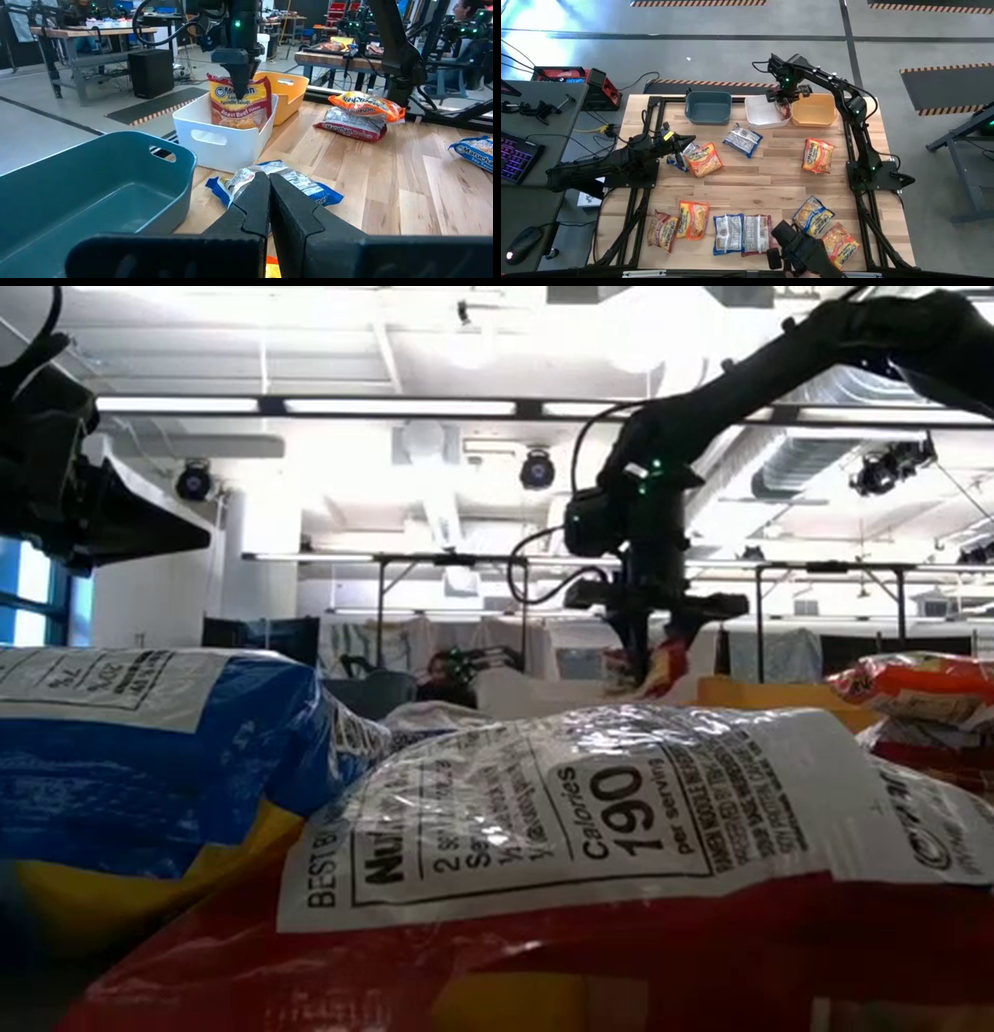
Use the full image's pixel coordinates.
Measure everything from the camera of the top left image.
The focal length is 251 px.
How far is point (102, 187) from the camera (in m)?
0.33
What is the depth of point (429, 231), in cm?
30.3
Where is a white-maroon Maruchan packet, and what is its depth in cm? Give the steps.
Location: (350, 125)
Opposite edges: (347, 136), (353, 115)
Size in pixels = sqrt((353 - 347)**2 + (136 - 115)**2) = 22 px
Actual size ~ 4.6 cm
Depth = focal length * actual size / size in pixels = 251 * 4.6 / 22 = 52.5 cm
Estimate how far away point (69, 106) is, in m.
3.06
